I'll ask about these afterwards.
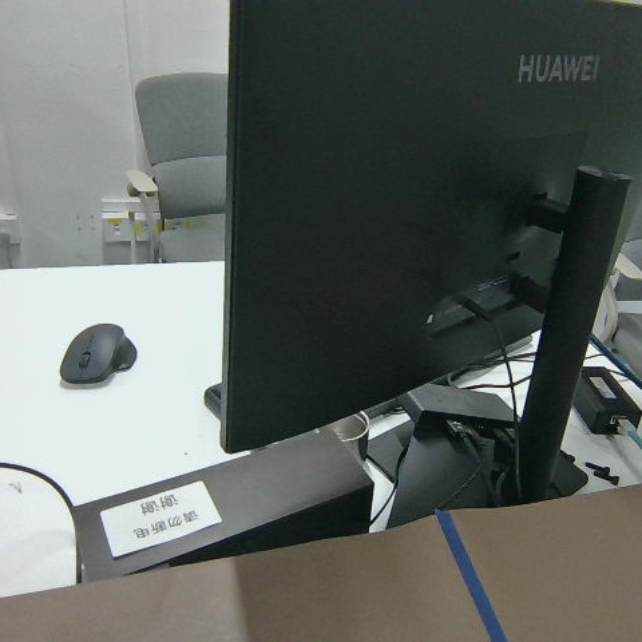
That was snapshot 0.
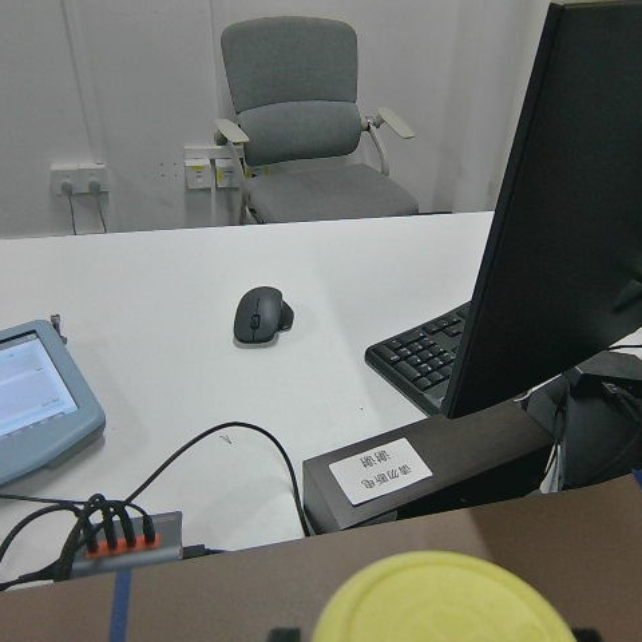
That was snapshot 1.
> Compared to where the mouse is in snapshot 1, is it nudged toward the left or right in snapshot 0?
Left
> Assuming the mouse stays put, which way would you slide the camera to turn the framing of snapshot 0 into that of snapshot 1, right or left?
Left
